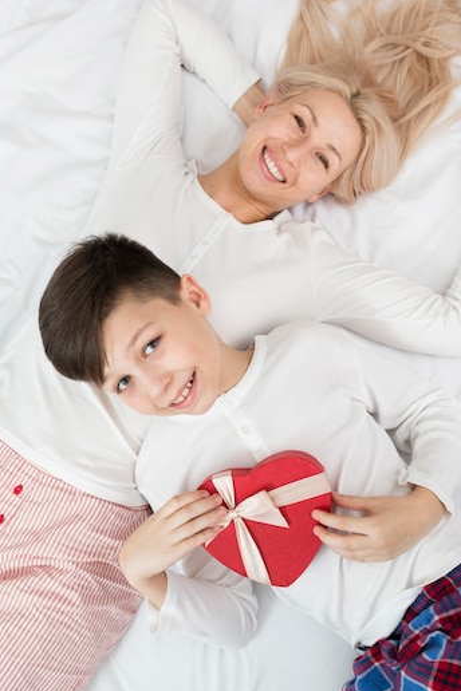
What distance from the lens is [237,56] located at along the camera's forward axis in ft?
5.84

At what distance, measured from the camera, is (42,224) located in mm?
1769

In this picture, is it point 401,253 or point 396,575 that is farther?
point 401,253

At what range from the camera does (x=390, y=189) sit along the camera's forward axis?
1.75m

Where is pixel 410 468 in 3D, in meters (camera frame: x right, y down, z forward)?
(0.31, 0.21, 1.42)

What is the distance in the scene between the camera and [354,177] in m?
1.69

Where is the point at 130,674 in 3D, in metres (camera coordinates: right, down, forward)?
(-0.18, 0.59, 1.53)

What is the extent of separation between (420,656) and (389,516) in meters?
0.23

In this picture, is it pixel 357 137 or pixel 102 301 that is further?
pixel 357 137

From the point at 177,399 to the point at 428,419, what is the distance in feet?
1.51

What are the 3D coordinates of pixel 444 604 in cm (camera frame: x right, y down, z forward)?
(35, 42, 136)

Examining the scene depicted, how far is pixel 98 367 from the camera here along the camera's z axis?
1.31 metres

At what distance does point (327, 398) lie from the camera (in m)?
1.44

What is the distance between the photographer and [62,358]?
1.35 meters

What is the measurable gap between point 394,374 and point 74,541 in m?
0.64

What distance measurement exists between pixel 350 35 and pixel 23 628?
135 cm

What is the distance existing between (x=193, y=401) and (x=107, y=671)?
0.57 meters

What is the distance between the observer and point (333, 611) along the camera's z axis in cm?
143

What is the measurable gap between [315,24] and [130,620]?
1.27m

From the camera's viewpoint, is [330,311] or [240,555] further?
[330,311]

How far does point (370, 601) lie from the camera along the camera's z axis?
1.41 metres
